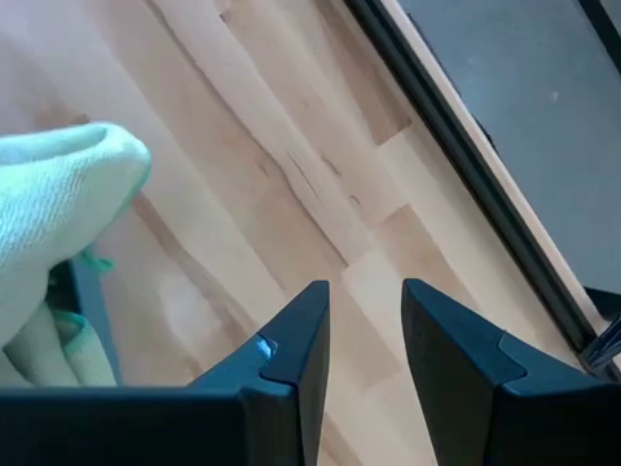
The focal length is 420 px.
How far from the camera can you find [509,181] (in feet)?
1.232

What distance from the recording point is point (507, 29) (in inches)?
52.37

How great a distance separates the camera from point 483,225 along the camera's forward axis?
37.6cm

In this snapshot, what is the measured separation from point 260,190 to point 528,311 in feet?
0.879

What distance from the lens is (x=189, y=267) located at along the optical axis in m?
0.347

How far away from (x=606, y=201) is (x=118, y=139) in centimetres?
159.6

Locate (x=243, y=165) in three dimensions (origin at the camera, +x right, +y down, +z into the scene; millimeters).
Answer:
(-55, -56, 353)

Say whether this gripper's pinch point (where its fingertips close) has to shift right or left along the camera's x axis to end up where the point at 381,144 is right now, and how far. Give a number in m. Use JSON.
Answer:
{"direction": "right", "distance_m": 0.044}

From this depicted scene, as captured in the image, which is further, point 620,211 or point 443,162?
point 620,211

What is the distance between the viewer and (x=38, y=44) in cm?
33.7

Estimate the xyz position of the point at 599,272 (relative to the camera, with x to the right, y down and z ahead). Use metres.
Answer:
(0.977, 0.133, 1.360)

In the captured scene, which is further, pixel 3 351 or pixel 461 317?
pixel 3 351

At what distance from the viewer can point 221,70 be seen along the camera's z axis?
353 mm

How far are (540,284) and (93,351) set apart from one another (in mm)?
358

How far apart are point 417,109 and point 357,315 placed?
0.618 feet

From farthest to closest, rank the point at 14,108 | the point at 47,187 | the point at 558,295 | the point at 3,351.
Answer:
the point at 558,295
the point at 14,108
the point at 3,351
the point at 47,187

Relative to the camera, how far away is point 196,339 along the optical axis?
347 mm

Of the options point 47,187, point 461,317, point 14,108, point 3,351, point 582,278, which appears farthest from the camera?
point 582,278

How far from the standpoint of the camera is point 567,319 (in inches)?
14.72

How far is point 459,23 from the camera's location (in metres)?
1.309

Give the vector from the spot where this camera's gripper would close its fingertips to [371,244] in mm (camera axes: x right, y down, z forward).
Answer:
(36, -9, 256)

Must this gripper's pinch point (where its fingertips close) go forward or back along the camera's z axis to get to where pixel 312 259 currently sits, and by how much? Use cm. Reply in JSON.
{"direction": "forward", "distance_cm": 25.0}

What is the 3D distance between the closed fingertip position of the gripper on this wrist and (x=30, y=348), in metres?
0.217

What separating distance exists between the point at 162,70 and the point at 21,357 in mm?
231

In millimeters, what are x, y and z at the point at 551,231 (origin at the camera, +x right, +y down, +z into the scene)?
(793, -6, 1336)

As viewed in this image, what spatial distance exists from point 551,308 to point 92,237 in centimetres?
37.8
